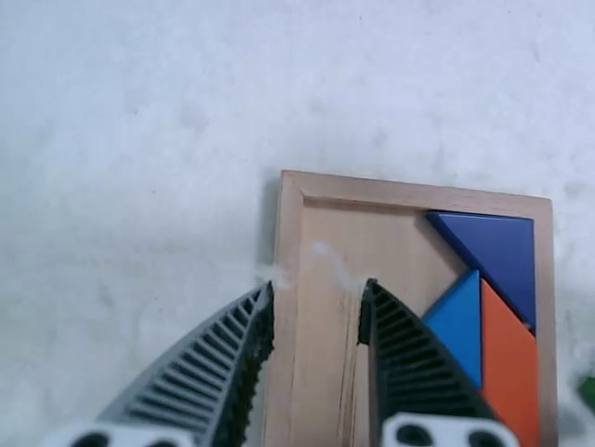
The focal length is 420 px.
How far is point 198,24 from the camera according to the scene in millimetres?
159

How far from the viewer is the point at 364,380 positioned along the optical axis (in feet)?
0.511

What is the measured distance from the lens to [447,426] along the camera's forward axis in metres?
0.077

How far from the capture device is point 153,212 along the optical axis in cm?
14.9

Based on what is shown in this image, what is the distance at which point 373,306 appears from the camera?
122 mm

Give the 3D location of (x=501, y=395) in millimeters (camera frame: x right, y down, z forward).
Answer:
(80, 66, 158)

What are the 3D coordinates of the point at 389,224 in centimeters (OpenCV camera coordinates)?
(3.8, 0.2, 16.0)

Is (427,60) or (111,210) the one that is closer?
(111,210)

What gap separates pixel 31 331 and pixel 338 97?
137 millimetres

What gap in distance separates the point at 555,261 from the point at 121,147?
175 mm

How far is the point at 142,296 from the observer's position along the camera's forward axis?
14.6 cm

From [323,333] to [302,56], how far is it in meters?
0.105

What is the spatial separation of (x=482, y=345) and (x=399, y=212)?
5.7 cm

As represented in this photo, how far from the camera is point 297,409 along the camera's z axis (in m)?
0.150

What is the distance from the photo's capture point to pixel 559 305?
0.173m

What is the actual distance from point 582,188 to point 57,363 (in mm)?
213

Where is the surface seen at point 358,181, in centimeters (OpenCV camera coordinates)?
(2.6, -1.4, 15.7)

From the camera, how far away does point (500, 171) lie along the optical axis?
17.4cm

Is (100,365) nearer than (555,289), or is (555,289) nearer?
(100,365)

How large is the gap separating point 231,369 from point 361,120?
0.109 metres

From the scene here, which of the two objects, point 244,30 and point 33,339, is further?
point 244,30
